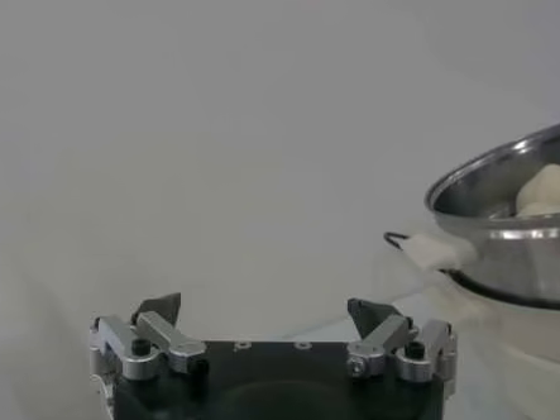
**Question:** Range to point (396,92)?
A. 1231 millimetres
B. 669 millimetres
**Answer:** B. 669 millimetres

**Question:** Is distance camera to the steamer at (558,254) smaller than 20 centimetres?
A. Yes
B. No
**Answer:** B. No

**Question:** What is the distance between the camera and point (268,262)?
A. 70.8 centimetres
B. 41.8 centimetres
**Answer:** A. 70.8 centimetres

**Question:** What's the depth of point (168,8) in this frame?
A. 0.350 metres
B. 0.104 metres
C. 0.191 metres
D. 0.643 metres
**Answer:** D. 0.643 metres

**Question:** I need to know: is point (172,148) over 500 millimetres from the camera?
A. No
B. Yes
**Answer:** B. Yes

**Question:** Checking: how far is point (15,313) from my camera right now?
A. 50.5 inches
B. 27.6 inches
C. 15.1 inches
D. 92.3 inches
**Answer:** B. 27.6 inches

